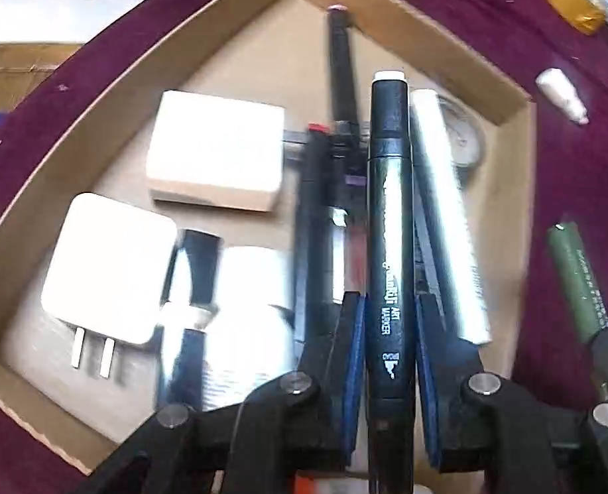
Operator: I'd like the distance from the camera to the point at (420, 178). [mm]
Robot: 198
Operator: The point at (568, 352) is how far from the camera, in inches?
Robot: 8.8
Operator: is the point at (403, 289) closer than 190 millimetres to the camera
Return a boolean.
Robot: True
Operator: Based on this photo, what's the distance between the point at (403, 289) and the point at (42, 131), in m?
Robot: 0.181
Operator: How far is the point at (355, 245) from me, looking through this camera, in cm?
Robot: 17.8
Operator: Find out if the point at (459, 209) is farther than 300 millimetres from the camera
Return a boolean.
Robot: False
